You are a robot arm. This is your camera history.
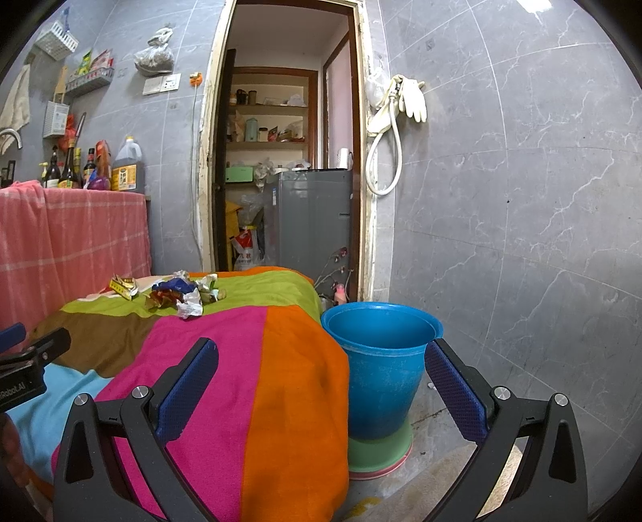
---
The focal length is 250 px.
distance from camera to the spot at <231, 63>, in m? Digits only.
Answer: 1.368
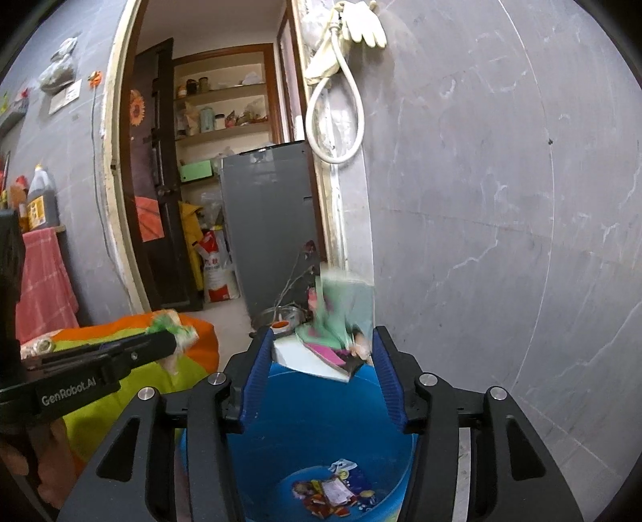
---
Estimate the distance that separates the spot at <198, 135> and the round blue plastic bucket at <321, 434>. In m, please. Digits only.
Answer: 2.062
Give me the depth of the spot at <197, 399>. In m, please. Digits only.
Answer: 0.063
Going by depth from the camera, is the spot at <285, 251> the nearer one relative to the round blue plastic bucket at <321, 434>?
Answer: No.
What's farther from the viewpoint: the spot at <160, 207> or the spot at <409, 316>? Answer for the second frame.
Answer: spot at <160, 207>
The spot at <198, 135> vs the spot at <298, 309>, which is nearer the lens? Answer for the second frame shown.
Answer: spot at <298, 309>
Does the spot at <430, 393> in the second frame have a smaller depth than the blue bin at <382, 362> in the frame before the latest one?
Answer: Yes.
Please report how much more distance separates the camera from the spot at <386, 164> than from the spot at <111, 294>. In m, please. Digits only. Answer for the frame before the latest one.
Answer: 0.657
